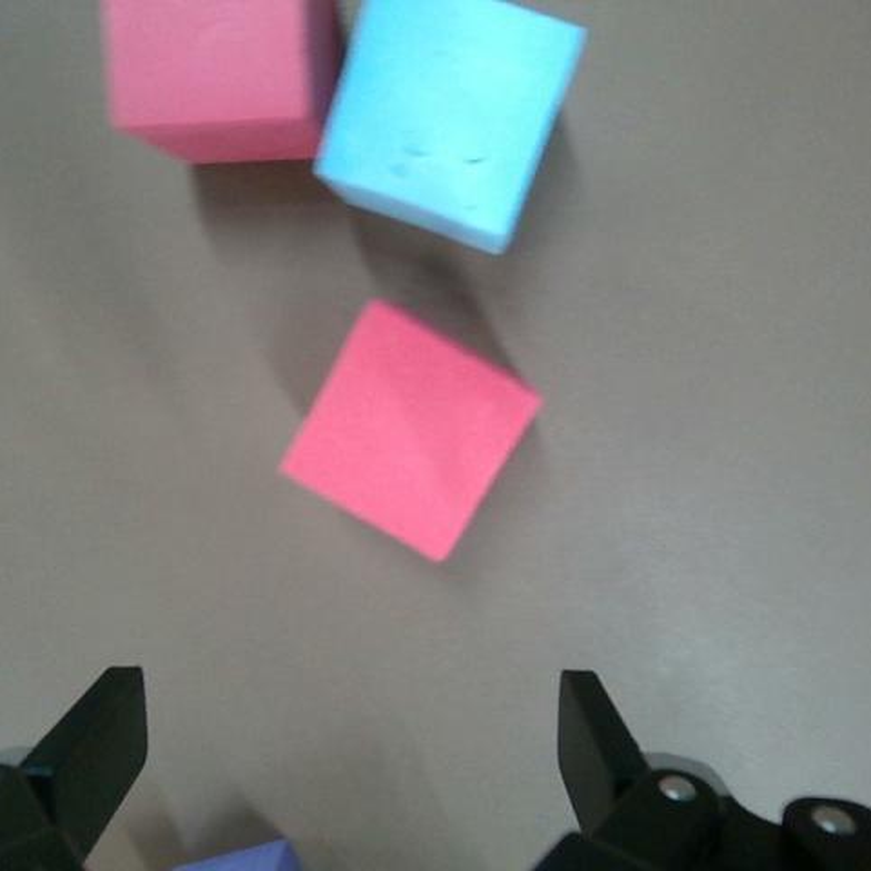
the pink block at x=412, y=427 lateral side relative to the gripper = Right
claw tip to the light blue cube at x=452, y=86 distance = 170 millimeters
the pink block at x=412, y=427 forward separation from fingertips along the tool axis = 60 millimeters
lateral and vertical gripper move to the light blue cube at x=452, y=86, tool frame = Right by 26 millimeters, up by 161 millimeters
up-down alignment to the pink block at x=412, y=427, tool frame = Up by 62 millimeters
